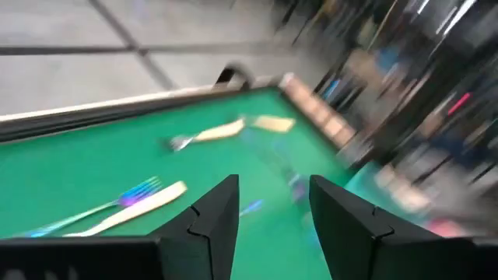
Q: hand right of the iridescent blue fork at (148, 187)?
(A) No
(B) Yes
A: B
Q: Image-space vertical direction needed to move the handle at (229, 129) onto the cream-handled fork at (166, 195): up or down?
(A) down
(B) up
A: A
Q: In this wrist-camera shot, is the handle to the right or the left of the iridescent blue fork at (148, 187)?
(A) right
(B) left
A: A
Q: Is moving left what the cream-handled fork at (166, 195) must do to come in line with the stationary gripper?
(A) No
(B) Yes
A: A
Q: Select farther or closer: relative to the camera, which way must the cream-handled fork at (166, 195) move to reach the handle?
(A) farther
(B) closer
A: A
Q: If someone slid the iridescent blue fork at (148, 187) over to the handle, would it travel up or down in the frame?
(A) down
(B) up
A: B
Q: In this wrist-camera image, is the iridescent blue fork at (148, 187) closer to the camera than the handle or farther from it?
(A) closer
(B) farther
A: A
